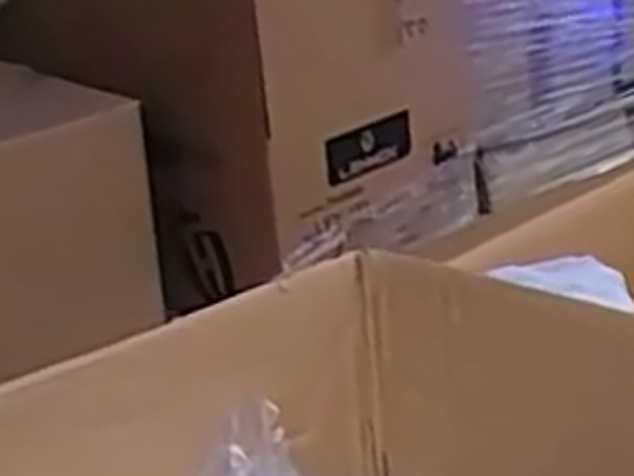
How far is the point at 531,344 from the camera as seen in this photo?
2.373 ft

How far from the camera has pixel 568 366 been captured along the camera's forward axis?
709 millimetres

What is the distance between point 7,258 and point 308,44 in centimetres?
38.9

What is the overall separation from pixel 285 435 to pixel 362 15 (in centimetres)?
70.5

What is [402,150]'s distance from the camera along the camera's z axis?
1.53 m

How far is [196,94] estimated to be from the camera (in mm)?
1466

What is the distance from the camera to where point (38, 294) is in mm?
1391

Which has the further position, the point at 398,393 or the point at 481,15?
the point at 481,15

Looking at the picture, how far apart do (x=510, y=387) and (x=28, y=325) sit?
0.79m

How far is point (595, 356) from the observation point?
0.69 meters

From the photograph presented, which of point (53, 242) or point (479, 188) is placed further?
point (479, 188)

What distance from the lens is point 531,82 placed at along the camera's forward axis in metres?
1.80

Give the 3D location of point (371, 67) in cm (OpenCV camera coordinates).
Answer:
(6.1, -19.2, 144.7)

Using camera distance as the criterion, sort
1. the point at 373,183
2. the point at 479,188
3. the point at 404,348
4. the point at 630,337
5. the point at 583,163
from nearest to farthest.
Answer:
the point at 630,337
the point at 404,348
the point at 373,183
the point at 479,188
the point at 583,163

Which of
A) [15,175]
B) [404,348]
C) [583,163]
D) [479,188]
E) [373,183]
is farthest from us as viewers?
[583,163]

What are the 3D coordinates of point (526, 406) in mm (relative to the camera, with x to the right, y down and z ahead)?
(122, 98, 746)

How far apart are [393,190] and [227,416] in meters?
0.79

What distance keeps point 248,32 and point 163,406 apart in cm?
74.2

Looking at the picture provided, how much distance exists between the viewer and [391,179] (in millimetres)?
1520

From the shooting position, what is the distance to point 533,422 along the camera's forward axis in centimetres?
74.8

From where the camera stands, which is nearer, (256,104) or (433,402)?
(433,402)

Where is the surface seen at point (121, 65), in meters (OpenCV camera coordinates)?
(-0.226, -0.201, 1.519)

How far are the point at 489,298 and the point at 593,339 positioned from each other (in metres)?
0.07
